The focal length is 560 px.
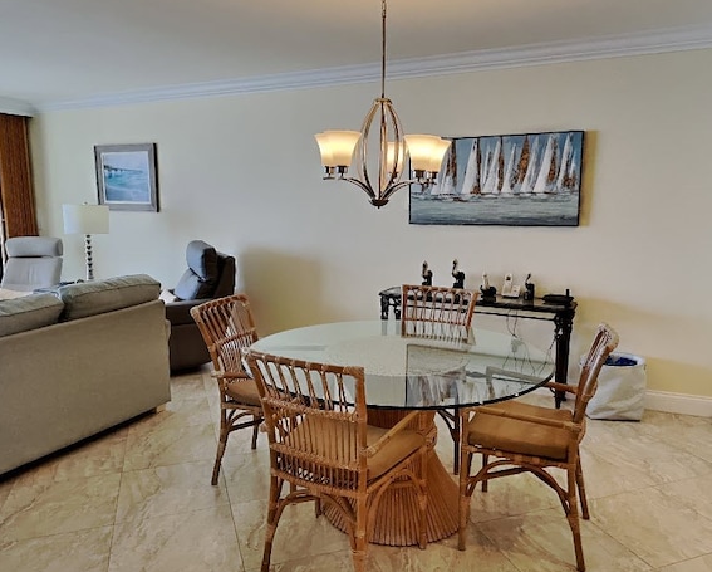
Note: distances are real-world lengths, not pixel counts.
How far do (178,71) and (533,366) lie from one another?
12.3 feet

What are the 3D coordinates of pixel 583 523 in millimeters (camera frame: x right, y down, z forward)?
(1013, 1058, 2461)

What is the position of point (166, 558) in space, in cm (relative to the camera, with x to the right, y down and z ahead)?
(-76, 110, 223)

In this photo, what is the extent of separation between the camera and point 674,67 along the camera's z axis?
140 inches

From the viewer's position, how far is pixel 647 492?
2733 mm

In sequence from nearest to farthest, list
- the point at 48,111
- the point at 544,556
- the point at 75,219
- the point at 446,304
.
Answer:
the point at 544,556
the point at 446,304
the point at 75,219
the point at 48,111

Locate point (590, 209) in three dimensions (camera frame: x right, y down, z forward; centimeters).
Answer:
(163, -53, 386)

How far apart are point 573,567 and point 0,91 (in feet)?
20.5

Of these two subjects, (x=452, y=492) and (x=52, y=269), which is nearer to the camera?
(x=452, y=492)

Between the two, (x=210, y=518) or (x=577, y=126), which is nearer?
(x=210, y=518)

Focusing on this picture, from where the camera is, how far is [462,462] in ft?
7.40

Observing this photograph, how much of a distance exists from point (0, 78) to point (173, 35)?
2.39 metres

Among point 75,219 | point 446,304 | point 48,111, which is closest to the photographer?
point 446,304

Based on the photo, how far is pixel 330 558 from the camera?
223 cm

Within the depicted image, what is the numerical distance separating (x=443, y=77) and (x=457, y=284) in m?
1.56

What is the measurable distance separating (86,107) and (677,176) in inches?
217

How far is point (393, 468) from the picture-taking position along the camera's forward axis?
210 centimetres

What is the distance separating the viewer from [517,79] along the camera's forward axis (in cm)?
399

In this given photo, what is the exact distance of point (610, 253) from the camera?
12.6ft

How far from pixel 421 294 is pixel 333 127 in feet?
6.61

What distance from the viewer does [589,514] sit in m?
2.52

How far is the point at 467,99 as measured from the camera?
4162 mm

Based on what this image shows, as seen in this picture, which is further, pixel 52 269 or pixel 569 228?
pixel 52 269
